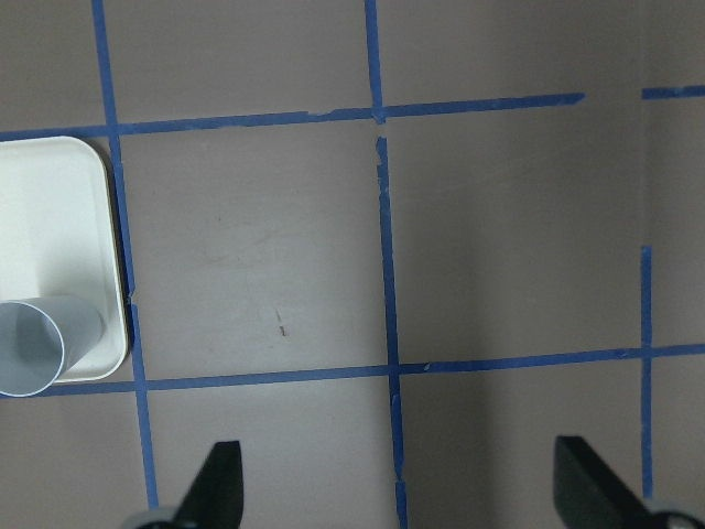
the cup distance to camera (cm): 45.2
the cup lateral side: left
